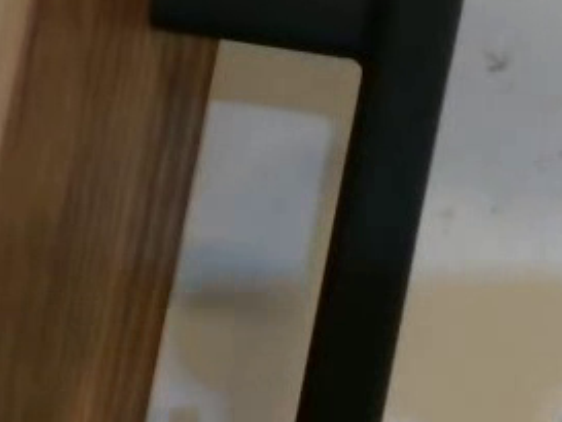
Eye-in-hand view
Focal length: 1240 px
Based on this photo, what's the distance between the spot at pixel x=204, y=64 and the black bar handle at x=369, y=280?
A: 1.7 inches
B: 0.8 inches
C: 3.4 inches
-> C
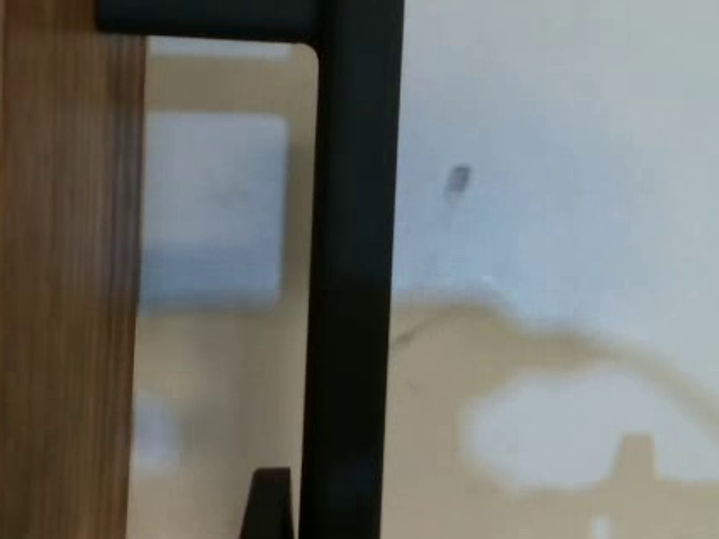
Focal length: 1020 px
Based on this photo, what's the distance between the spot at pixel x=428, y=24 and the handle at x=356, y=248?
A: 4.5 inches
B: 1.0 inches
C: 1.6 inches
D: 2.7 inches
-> A
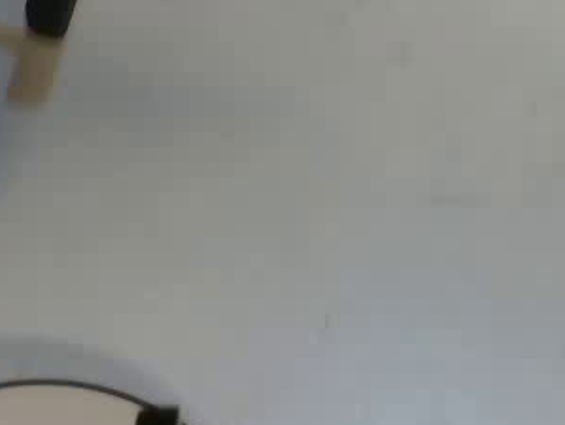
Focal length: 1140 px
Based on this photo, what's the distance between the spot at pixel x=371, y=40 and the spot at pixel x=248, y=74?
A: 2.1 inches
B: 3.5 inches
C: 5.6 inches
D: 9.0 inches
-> A
